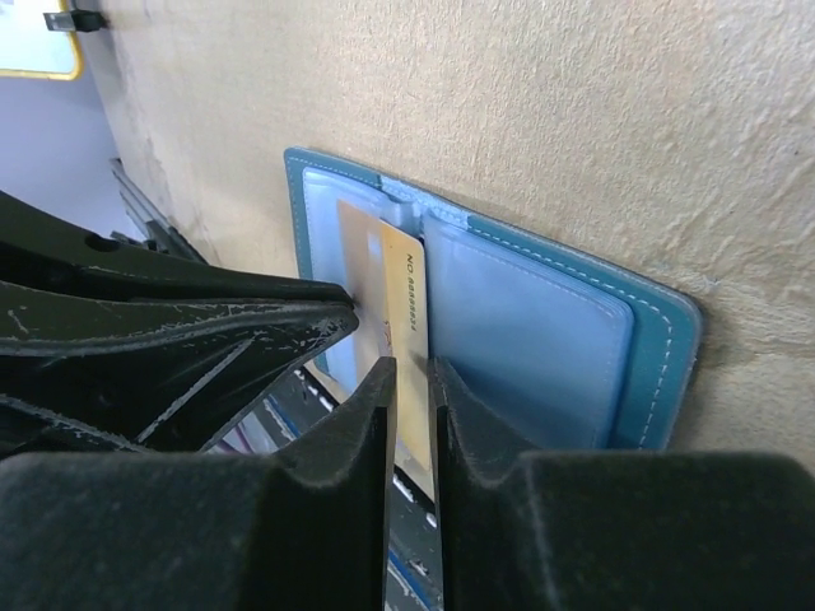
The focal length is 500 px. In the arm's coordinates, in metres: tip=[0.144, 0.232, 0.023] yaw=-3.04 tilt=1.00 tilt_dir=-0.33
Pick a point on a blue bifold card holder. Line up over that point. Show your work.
Blue bifold card holder: pixel (569, 344)
Spot straight below the gripper: (425, 359)
Gap right in the image ≈ 0.046 m
Gap up in the image ≈ 0.029 m
Image right, in the arm's axes = (cos(yaw), sin(yaw)) = (cos(-3.04), sin(-3.04)) = (-0.995, -0.101)
Image up, in the arm's axes = (-sin(yaw), cos(yaw)) = (0.101, -0.995)
Move = gap right × image right + gap up × image up = 0.046 × (-0.995, -0.101) + 0.029 × (0.101, -0.995) = (-0.043, -0.034) m
Target = tip + move = (0.144, 0.232) + (-0.043, -0.034) = (0.101, 0.198) m
Distance to move = √((-0.043)² + (-0.034)²) = 0.055 m
Already lined up (within 0.02 m)? 0.055 ≥ 0.02, so no
